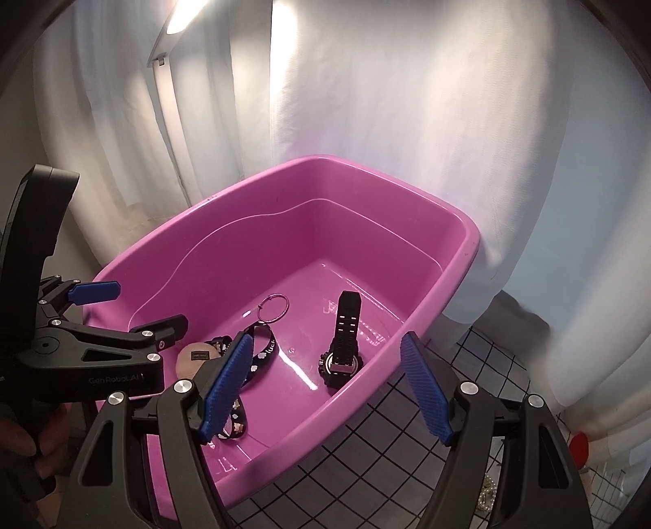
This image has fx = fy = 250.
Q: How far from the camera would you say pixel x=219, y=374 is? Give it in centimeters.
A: ~8.1 centimetres.
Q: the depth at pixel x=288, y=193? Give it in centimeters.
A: ~32.8 centimetres.
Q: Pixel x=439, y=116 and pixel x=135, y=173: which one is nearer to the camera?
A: Pixel x=439, y=116.
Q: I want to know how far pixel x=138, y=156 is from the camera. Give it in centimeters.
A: ~33.9 centimetres.
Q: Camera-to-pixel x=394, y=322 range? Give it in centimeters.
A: ~36.1 centimetres.
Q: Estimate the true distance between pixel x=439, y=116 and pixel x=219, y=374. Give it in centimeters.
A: ~29.4 centimetres.
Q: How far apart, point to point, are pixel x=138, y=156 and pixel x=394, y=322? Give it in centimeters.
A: ~55.5 centimetres.
